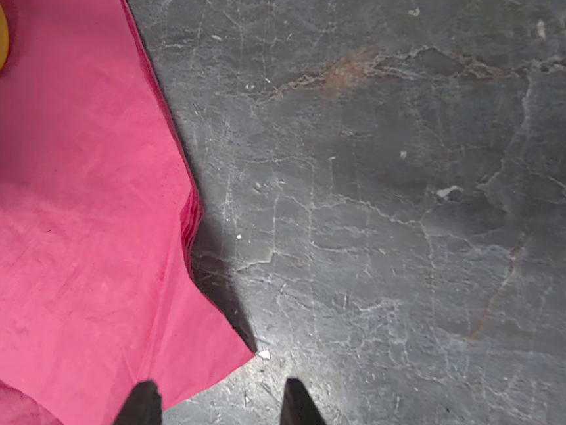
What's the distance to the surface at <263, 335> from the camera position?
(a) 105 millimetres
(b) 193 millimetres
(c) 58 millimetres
(b) 193 millimetres
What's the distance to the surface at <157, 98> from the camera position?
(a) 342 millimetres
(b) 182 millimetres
(b) 182 millimetres
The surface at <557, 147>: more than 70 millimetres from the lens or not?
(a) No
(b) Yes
(b) Yes
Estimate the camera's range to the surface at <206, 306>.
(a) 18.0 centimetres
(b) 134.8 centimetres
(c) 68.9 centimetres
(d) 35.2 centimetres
(a) 18.0 centimetres
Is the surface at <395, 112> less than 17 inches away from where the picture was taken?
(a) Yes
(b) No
(a) Yes
